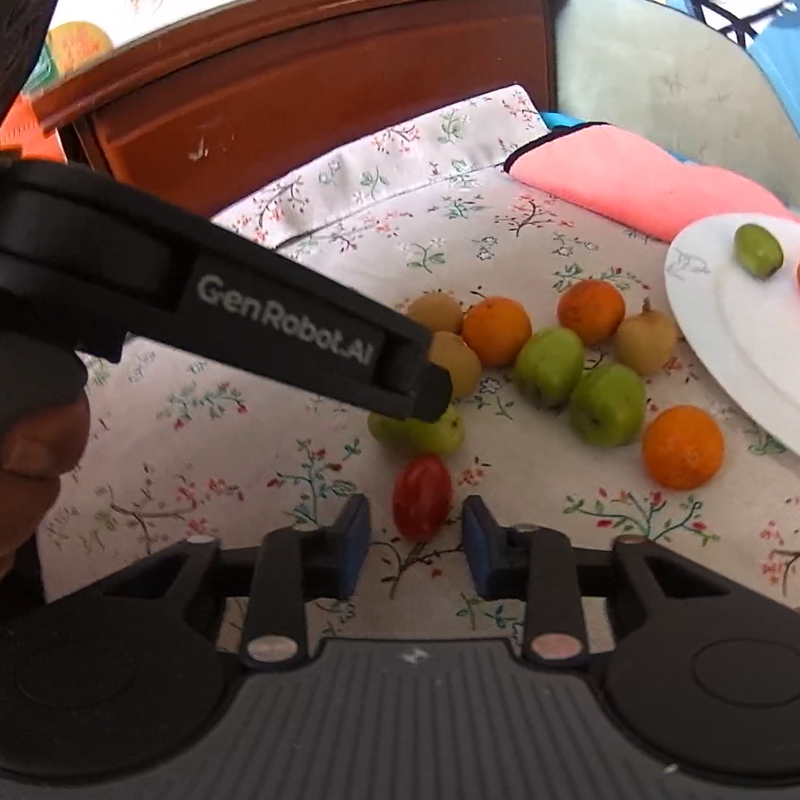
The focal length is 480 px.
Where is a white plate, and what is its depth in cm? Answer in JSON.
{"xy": [785, 382], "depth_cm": 17.7}
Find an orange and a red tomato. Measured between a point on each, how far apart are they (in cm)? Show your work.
Orange: at (684, 447), depth ≈ 14.9 cm
Red tomato: at (421, 496), depth ≈ 16.1 cm
Offset across the image ≈ 9.3 cm
Depth offset = 16.1 − 14.9 = 1.2 cm
Straight-line distance = √(offset across the image² + depth offset²) = √(9.3² + 1.2²) = 9.4 cm
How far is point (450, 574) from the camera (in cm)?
15.9
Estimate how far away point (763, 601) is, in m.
0.057
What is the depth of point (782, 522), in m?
0.141
